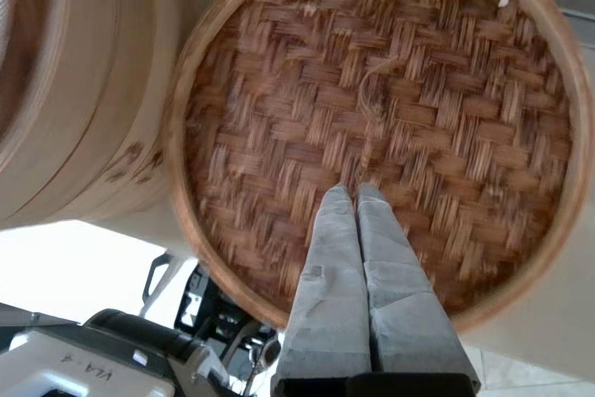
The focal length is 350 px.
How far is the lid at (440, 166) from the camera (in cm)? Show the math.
True span ≈ 27.5 cm
Edges: (166, 166), (591, 166)
Apparent span = 591 - 166 = 425 px
Depth = focal length · true span / apparent span = 350 · 27.5 / 425 = 22.6 cm
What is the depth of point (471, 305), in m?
0.229
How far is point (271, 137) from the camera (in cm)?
23.5
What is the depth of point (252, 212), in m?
0.243
